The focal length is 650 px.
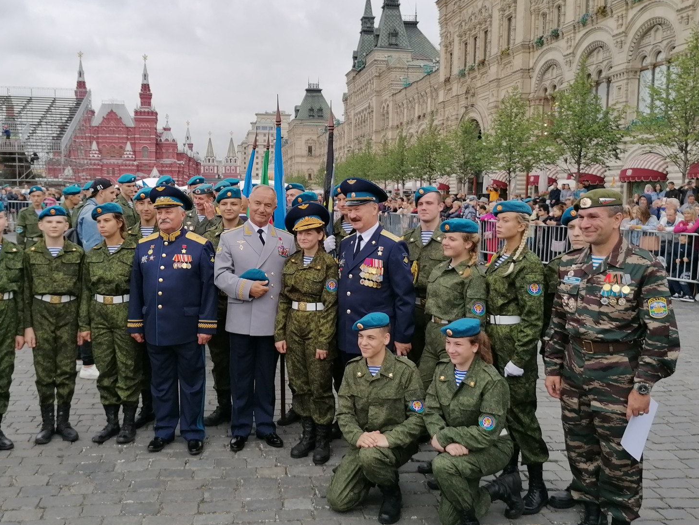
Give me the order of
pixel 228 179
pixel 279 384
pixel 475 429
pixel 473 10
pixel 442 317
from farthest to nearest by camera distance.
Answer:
pixel 473 10 → pixel 228 179 → pixel 279 384 → pixel 442 317 → pixel 475 429

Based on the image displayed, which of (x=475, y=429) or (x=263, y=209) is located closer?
(x=475, y=429)

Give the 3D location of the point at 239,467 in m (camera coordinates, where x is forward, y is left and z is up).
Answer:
(4.98, 0.85, -1.59)

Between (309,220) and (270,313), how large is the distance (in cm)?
90

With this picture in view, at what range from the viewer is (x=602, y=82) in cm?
2957

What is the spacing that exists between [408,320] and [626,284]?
175cm

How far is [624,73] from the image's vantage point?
27.4 metres

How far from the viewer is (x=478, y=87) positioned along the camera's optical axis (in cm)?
4186

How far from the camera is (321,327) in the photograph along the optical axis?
521cm

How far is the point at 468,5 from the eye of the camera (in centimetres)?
4367

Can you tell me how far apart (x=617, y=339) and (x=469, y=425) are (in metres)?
1.04

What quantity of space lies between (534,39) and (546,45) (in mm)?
1658

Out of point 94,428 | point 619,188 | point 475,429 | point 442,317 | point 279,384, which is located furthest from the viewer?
point 619,188

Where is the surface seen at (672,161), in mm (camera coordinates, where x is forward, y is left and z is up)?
(21383, -10375, 3247)

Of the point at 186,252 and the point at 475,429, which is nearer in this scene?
the point at 475,429

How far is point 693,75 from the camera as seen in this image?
19162mm

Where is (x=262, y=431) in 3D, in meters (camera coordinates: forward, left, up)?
(5.54, 0.75, -1.46)

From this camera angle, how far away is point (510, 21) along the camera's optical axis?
124 ft

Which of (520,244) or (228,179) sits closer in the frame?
(520,244)

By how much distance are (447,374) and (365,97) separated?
74.7 meters

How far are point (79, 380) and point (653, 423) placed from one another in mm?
6010

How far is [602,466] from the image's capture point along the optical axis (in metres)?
3.90

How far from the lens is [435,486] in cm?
477
